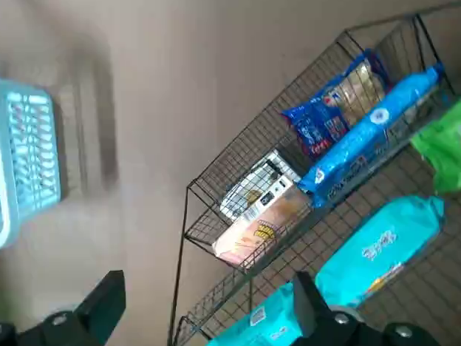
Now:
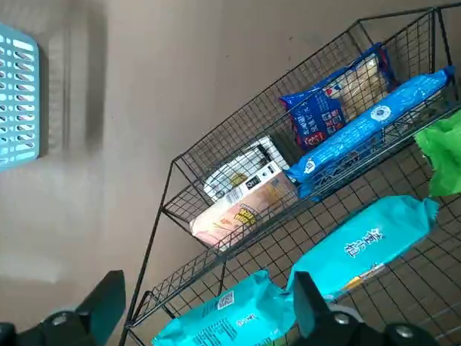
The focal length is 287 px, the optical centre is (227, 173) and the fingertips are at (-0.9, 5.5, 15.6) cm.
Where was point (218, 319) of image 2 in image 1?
[253, 336]
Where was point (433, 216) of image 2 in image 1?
[440, 213]
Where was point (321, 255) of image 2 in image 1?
[341, 261]
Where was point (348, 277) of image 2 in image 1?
[369, 280]
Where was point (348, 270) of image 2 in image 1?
[369, 273]
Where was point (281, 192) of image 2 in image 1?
[295, 204]
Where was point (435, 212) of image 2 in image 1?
[442, 209]
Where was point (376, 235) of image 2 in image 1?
[390, 236]
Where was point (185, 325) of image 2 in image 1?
[222, 345]
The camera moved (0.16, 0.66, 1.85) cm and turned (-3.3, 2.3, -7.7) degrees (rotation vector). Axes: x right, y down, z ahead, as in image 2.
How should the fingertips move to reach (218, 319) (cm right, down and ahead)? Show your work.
Same point in image 1: (253, 336)
Lens distortion: small
Without the rotation = (253, 336) rotated by (3.3, -2.3, 7.7) degrees = (221, 316)
Shift in x = 221 - 218 = 3 px, too small to triangulate
Estimated depth ≈ 22.9 cm
Right of the camera ≈ -0.7 cm
Down from the camera ≈ 11.8 cm
From the fingertips = (right, down, depth) - fingertips = (-0.7, 11.8, 22.9) - (-0.9, 5.5, 15.6) = (0.2, 6.3, 7.3) cm
If I closed now, would that point be between the fingertips? no
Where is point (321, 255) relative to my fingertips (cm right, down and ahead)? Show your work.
Same point in image 1: (341, 261)
Lens distortion: small
Without the rotation = (341, 261) rotated by (3.3, -2.3, 7.7) degrees = (315, 255)
Shift in x = 315 - 321 = -6 px, too small to triangulate
Estimated depth ≈ 20.8 cm
Right of the camera = (x - centre x) * depth / focal length = (321 - 227) * 20.8 / 287 = 6.8 cm
Down from the camera = (y - centre y) * depth / focal length = (255 - 173) * 20.8 / 287 = 5.9 cm
From the fingertips = (right, down, depth) - fingertips = (6.8, 5.9, 20.8) - (-0.9, 5.5, 15.6) = (7.7, 0.4, 5.2) cm
If I closed now, would that point be between the fingertips? no
